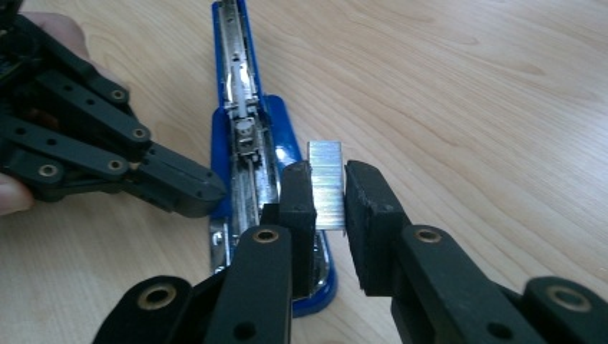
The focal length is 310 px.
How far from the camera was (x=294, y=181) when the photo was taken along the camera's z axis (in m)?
0.086

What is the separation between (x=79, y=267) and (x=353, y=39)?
0.240 m

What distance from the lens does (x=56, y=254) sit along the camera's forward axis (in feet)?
0.556

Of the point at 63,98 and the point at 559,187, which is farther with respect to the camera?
the point at 559,187

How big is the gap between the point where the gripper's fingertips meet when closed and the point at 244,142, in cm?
6.6

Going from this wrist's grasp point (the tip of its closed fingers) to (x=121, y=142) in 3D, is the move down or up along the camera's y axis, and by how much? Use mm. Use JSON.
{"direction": "up", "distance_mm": 20}

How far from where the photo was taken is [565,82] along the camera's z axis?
0.206m

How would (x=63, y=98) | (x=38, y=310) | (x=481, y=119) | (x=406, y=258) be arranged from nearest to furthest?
1. (x=406, y=258)
2. (x=63, y=98)
3. (x=38, y=310)
4. (x=481, y=119)

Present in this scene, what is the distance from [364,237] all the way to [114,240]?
0.155 m

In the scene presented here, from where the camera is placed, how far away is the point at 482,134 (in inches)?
7.43

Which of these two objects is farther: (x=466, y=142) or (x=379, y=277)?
(x=466, y=142)

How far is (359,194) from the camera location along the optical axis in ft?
0.261

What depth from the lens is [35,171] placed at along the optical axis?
0.371 ft

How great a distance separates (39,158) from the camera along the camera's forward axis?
11.5 cm

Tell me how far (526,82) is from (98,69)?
0.256 meters

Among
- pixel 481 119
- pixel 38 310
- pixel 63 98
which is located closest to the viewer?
pixel 63 98

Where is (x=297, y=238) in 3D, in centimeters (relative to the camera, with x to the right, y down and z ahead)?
(-0.1, 1.6, 7.4)

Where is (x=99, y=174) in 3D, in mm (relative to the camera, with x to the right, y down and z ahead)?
(-82, 1, 125)

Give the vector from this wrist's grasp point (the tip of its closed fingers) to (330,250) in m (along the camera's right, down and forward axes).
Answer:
(0.005, 0.033, 0.044)

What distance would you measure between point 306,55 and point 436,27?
0.355 feet

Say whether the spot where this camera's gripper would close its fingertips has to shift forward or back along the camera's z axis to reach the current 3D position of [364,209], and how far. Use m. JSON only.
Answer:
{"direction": "back", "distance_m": 0.038}

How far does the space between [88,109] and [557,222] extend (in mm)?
227

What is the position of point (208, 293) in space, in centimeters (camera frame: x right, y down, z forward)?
(-1.9, 2.5, 6.3)

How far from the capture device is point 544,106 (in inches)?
7.73

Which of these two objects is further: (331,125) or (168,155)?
(331,125)

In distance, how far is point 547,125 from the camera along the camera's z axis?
0.188 m
